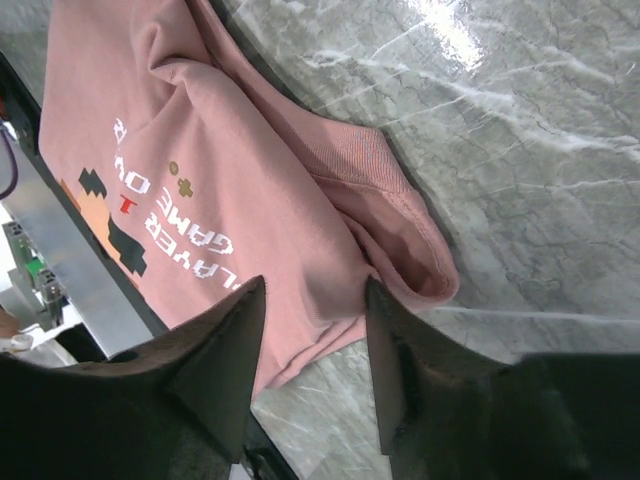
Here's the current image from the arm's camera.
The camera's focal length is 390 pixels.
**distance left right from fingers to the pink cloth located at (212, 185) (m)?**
left by 0.05 m

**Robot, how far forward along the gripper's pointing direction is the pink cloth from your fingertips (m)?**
around 0.06 m

